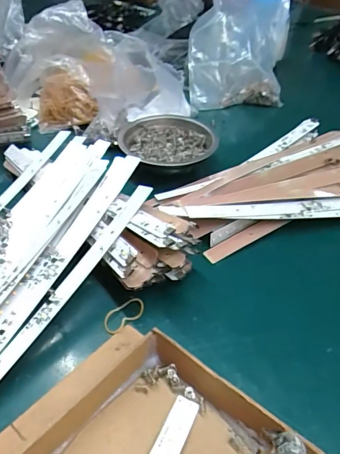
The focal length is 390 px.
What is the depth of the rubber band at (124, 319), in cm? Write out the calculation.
Edge pixels: (104, 328), (143, 302)
Actual size ≈ 4.2 cm
Size in the image = √((143 − 104)² + (328 − 302)²) = 47 px
Distance = focal length × actual size ÷ size in the image = 390 × 4.2 ÷ 47 = 34.9 cm
